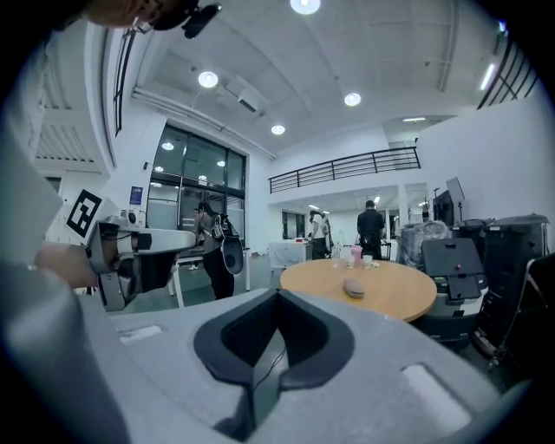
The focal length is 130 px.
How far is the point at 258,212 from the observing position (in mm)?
5690

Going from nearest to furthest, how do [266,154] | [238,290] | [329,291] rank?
[329,291]
[238,290]
[266,154]

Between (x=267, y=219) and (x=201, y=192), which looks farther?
(x=267, y=219)

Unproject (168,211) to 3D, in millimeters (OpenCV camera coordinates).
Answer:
(-3217, -334, 3180)

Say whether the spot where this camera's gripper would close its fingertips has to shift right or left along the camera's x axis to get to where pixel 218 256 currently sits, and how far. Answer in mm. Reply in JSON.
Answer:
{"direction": "left", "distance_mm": 701}

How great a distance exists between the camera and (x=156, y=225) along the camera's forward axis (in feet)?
9.514

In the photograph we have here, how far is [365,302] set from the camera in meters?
0.430

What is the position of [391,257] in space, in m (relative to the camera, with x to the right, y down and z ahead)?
(3.999, 1.257, 3.727)

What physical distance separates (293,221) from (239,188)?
372.8cm

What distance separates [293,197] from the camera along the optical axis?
17.954 feet

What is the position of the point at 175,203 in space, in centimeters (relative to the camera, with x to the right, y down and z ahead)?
(-310.4, -58.0, 334.5)

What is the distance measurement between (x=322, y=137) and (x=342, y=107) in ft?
4.921

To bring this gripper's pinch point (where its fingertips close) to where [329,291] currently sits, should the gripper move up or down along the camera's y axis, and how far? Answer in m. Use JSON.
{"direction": "down", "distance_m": 0.283}

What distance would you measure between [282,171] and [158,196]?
5.003 meters

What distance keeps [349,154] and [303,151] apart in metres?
2.026

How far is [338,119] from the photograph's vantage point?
4205 mm

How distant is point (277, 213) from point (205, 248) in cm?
534.3

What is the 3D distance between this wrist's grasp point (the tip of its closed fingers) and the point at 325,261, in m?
1.218

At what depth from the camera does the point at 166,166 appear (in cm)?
309.7

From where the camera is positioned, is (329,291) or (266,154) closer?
(329,291)

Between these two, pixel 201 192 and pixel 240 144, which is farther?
pixel 240 144

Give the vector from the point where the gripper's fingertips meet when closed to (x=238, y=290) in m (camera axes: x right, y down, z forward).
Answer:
(-0.733, 1.196, 2.076)

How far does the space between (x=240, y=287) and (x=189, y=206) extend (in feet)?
9.869

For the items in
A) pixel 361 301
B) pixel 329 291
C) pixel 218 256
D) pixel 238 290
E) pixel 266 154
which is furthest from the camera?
pixel 266 154

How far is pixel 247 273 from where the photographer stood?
83.38 inches

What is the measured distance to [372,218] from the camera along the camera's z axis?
6.002 feet

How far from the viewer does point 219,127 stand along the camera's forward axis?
3872mm
